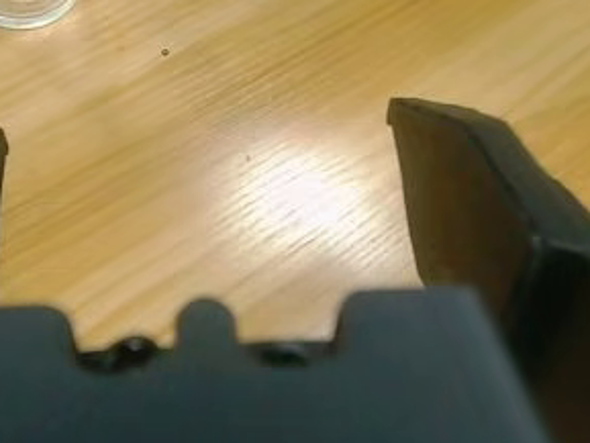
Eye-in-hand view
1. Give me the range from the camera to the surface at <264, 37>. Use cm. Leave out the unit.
31.7
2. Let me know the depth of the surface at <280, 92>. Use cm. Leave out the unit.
31.8
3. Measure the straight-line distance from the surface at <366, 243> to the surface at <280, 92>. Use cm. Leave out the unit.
9.1
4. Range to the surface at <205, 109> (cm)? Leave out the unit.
30.2
